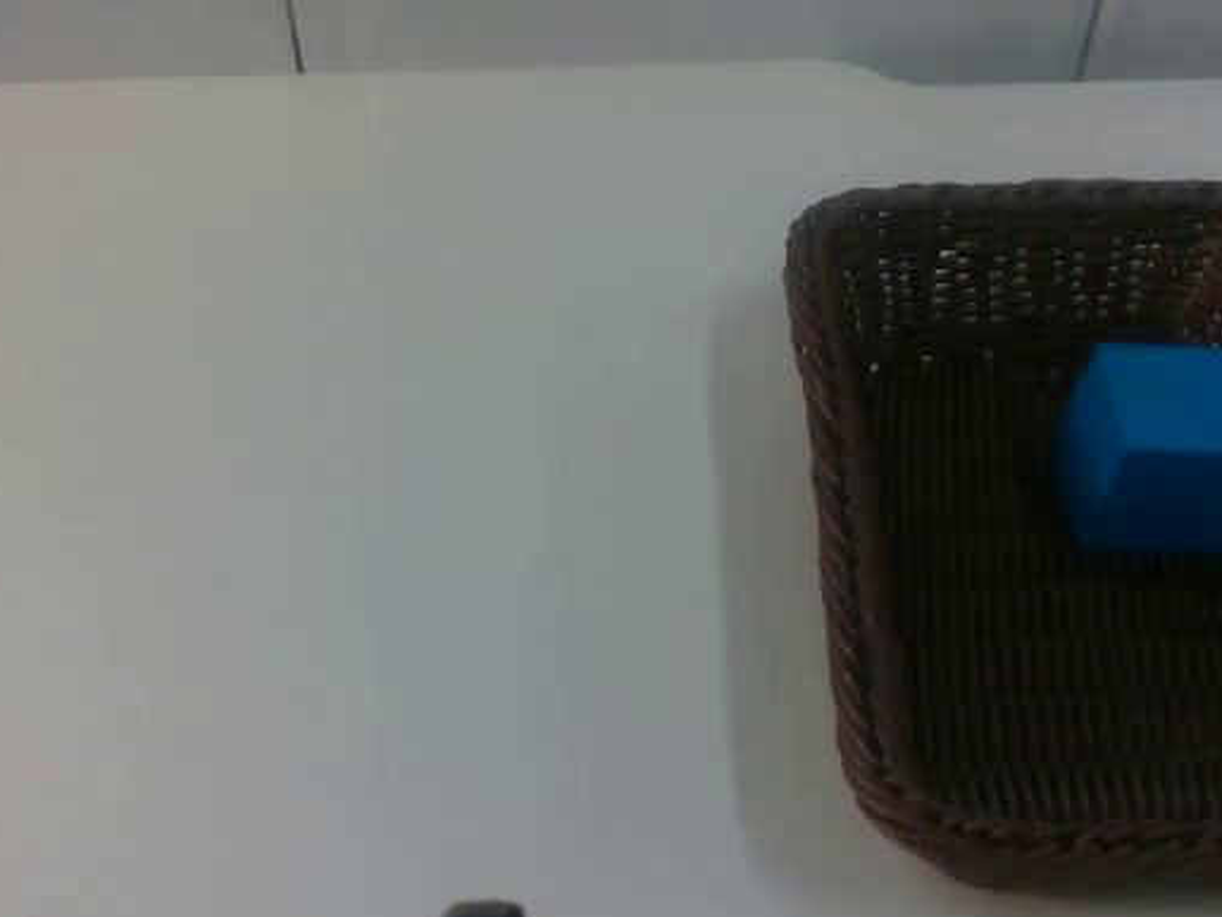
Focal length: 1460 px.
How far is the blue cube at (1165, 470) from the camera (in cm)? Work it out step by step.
Real span: about 7.0 cm
Edges: (1163, 554), (1168, 347)
Span in pixels = sqrt((1168 - 1163)^2 + (554 - 347)^2) = 207 px
Depth = focal length * real span / span in pixels = 1460 * 7.0 / 207 = 49.4 cm
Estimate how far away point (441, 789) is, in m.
0.47
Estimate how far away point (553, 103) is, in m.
0.73
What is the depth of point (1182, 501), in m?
0.49
